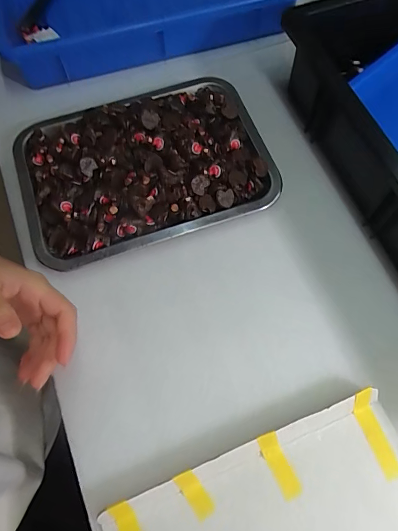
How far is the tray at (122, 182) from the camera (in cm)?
39.5
